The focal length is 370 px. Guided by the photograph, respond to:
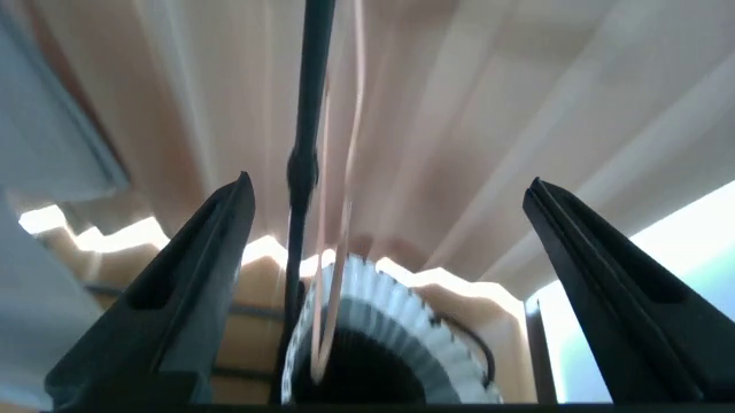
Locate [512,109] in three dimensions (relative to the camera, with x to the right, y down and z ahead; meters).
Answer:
(0.215, -0.145, 0.546)

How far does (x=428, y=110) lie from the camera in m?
0.548

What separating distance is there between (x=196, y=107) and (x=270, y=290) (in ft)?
1.980

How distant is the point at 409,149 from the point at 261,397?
28.18 inches

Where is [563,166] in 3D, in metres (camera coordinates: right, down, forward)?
(0.347, -0.072, 0.653)

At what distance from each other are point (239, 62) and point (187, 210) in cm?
45.5

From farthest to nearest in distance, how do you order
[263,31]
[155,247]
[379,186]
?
[155,247]
[379,186]
[263,31]

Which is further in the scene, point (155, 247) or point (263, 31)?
point (155, 247)

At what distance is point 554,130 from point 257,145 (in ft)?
1.558

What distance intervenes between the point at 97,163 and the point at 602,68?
81.7 cm

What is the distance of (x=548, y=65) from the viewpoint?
48.3 cm

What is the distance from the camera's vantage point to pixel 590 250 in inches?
3.97

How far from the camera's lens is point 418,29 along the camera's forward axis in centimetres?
44.0

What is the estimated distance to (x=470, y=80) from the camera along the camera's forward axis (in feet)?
1.646

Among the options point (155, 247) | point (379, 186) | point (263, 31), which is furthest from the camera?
point (155, 247)

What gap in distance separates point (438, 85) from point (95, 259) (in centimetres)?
95.5

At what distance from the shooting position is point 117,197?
0.781m

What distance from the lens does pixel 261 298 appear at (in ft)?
3.294

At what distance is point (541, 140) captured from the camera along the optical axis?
601 millimetres

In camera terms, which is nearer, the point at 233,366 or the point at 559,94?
the point at 559,94

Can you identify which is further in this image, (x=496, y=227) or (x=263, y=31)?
(x=496, y=227)

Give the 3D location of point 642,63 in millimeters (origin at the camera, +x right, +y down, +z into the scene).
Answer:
(355, -186, 474)

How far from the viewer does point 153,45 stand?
457 millimetres
